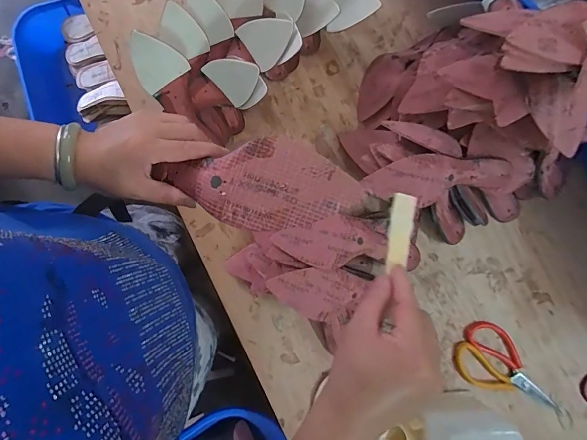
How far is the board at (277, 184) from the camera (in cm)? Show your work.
Edges: (160, 167), (367, 201)
True size ≈ 19.8 cm
Size in the image = √((367 - 160)² + (201 - 167)²) = 210 px
Focal length ≈ 370 px
Depth = focal length · true size / size in the image = 370 · 19.8 / 210 = 34.9 cm
